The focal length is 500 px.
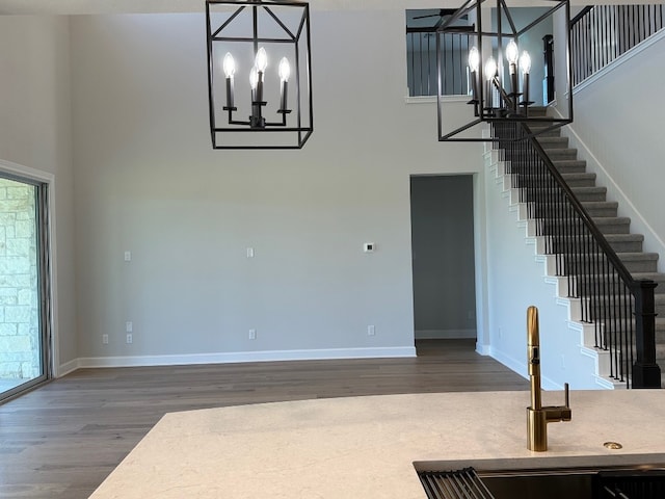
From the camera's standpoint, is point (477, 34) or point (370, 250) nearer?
point (477, 34)

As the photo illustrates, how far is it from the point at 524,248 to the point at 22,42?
245 inches

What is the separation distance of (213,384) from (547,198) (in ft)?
14.2

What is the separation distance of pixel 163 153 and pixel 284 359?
328 cm

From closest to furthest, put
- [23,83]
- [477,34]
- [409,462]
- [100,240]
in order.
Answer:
[409,462] < [477,34] < [23,83] < [100,240]

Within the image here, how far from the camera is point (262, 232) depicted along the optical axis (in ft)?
22.9

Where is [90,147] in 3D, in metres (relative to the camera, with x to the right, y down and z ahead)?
(-3.30, -1.40, 6.89)

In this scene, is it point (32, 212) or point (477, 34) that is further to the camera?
point (32, 212)

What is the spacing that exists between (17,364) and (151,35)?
179 inches

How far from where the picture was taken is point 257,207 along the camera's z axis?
697cm

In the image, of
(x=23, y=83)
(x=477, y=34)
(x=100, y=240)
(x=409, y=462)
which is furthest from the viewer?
(x=100, y=240)

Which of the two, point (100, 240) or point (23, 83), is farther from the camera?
point (100, 240)

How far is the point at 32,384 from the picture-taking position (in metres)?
5.84

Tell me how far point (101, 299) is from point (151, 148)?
218 cm

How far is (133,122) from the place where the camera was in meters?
6.93

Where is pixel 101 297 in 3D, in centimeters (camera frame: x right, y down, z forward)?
(-315, 66, 686)

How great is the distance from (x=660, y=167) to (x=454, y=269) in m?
3.94

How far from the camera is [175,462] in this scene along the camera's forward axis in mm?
1247

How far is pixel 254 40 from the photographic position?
1893 mm

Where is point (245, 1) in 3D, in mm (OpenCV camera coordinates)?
(-314, -897, 1824)

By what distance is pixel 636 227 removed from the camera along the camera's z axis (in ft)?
18.9

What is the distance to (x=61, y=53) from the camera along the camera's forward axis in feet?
21.8

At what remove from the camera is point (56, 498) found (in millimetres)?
3115
